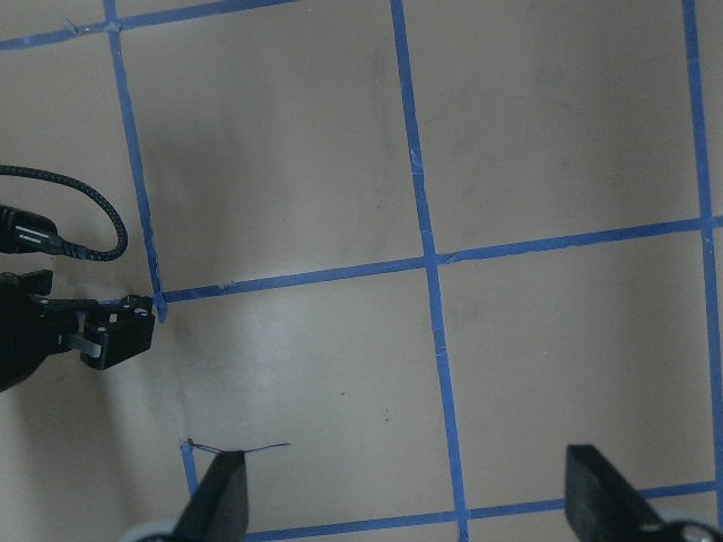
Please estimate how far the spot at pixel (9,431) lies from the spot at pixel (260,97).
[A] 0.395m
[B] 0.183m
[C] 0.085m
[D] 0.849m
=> [A]
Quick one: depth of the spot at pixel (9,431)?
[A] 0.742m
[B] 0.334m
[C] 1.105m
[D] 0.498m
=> [D]
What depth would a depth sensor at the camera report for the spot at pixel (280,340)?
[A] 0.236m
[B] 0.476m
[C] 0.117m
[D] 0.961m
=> [B]
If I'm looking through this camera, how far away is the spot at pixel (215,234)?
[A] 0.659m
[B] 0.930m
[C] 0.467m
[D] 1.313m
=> [C]
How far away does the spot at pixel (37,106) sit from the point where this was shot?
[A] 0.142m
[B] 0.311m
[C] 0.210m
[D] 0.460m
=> [D]
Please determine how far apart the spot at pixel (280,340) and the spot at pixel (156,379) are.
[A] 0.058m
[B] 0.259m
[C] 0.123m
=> [C]
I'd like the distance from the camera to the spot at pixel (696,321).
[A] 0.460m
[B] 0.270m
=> [A]
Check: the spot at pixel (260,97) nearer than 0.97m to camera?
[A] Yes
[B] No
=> [A]
